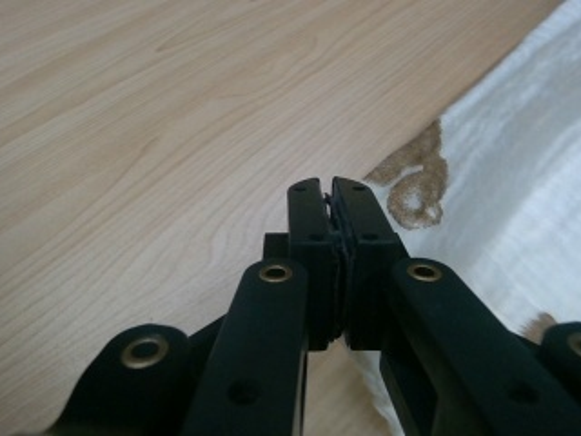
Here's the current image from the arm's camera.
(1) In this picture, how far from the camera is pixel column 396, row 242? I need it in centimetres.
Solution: The camera is 8.3 cm from pixel column 396, row 242.
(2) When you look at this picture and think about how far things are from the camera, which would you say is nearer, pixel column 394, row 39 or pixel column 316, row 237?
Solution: Should be pixel column 316, row 237.
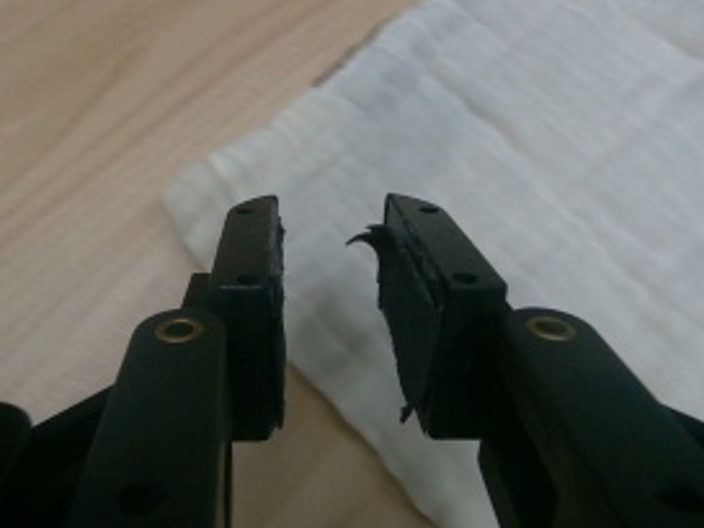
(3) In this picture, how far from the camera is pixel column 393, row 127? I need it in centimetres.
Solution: The camera is 14.6 cm from pixel column 393, row 127.
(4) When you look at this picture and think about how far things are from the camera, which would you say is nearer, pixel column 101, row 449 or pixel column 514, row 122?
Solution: Should be pixel column 101, row 449.
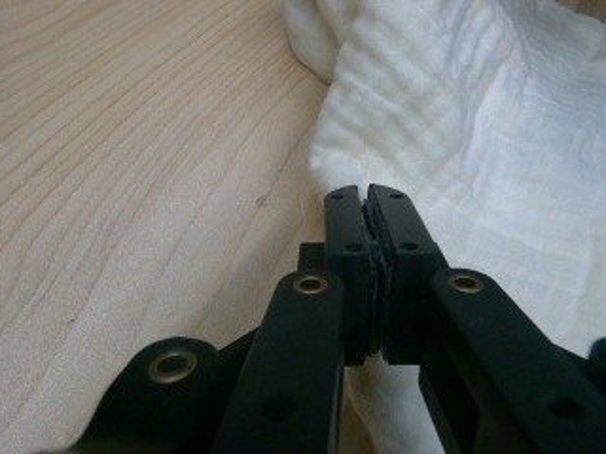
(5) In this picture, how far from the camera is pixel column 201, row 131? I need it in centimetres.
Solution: The camera is 14.4 cm from pixel column 201, row 131.
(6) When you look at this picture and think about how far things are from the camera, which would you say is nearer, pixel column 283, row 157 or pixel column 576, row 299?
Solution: Should be pixel column 576, row 299.
